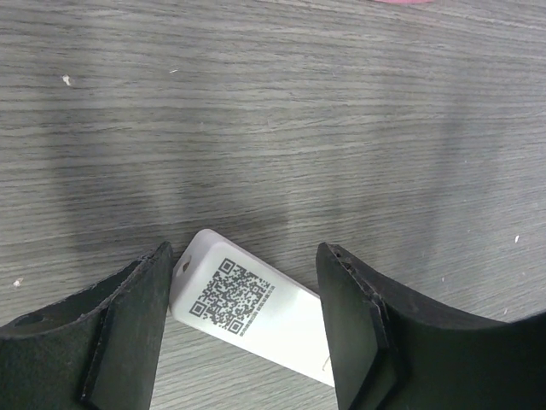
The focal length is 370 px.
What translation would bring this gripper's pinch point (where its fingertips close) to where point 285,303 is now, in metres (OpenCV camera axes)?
(0.014, 0.024, 0.010)

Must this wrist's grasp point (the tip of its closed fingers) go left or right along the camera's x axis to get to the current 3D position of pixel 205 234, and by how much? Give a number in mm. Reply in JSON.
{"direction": "left", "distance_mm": 18}

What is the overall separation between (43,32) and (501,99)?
24.7 centimetres

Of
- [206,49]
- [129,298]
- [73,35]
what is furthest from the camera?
[206,49]

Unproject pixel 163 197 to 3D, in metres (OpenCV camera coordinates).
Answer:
(-0.044, -0.003, 0.145)

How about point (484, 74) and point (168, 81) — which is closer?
point (168, 81)

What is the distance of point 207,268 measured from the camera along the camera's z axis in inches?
5.43

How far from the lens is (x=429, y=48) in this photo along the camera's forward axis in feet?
0.641

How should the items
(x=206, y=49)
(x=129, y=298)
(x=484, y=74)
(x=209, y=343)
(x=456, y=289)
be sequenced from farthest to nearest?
(x=456, y=289), (x=484, y=74), (x=209, y=343), (x=206, y=49), (x=129, y=298)

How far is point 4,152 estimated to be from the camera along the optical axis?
0.380 feet

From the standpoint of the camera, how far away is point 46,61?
0.381ft

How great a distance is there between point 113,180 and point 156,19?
0.060 metres

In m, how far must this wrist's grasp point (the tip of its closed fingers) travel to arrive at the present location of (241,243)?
0.019

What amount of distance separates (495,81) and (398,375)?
0.728ft

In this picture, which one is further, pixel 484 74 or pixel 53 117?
pixel 484 74

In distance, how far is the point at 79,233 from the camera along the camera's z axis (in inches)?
5.22

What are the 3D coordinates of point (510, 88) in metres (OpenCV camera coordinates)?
(0.149, -0.073, 0.236)

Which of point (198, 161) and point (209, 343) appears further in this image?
point (209, 343)

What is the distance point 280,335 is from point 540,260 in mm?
258

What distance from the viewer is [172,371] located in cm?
16.4

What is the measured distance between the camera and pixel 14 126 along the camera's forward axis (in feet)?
0.380

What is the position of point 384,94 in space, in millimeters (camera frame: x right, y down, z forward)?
(56, -56, 187)

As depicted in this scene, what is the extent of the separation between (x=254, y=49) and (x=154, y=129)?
0.171 feet

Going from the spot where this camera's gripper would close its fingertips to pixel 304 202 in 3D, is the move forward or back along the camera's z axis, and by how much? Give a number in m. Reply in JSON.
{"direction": "forward", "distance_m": 0.030}

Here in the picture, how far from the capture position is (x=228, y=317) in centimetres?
14.6

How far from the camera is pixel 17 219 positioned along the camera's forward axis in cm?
12.2

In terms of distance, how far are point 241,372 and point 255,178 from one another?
9.8 centimetres
